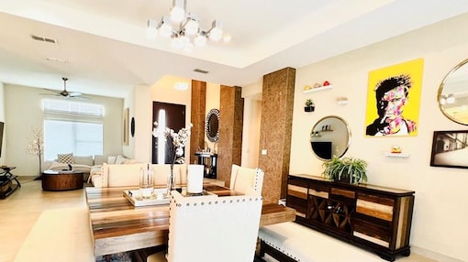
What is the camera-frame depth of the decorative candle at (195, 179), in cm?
209.6
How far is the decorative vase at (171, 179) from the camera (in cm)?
235.4
